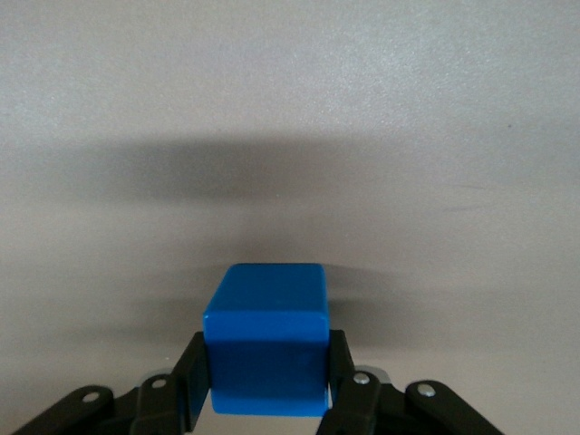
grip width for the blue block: 1.9 inches
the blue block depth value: 5.4 inches
